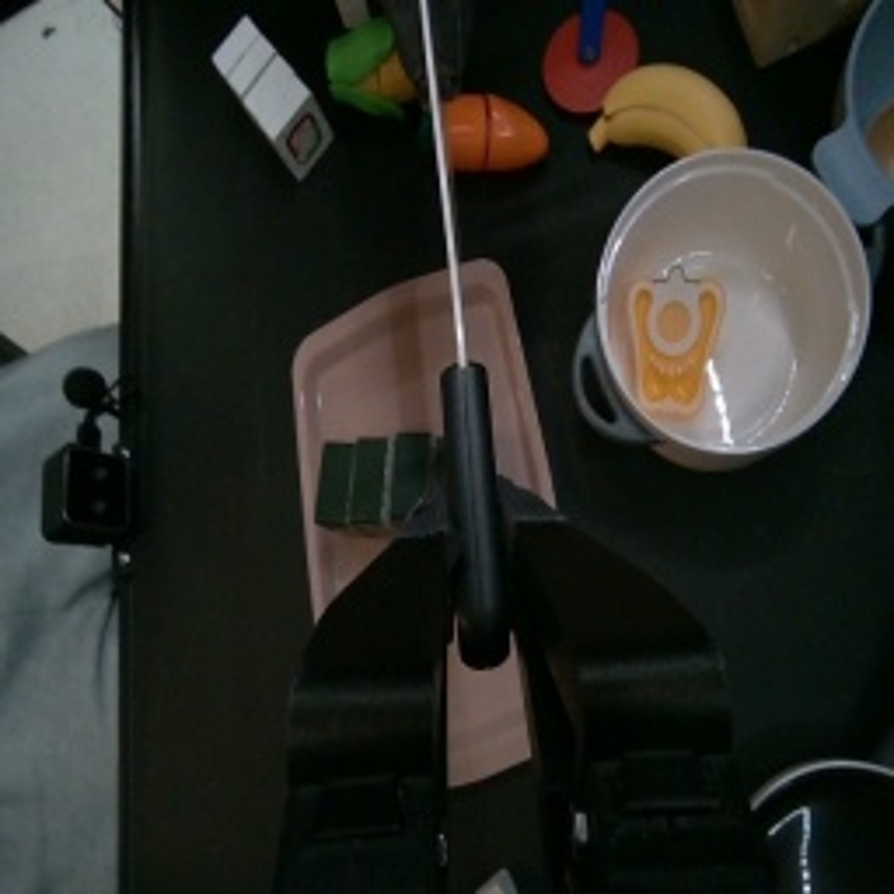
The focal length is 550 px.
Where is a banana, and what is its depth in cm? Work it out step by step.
Pixel: (675, 110)
Opposite edges: (604, 103), (736, 115)
Apparent size = √((736 - 604)² + (115 - 103)²) = 133 px
Actual size ≈ 7.6 cm
Distance from the camera = focal length · actual size / apparent size = 550 · 7.6 / 133 = 31.4 cm
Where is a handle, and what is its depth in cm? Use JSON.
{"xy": [619, 427], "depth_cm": 26.9}
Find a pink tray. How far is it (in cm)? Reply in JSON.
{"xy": [378, 368], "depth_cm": 37.8}
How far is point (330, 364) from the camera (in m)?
0.39
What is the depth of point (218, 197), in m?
0.47
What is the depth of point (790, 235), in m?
0.27
